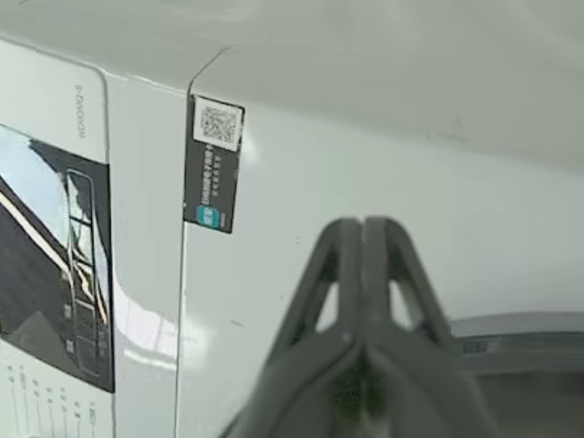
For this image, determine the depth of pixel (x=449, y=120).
Looks like 31.3 centimetres.
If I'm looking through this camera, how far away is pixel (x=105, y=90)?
Depth: 32.7 centimetres.
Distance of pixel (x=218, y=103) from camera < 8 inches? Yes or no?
No.
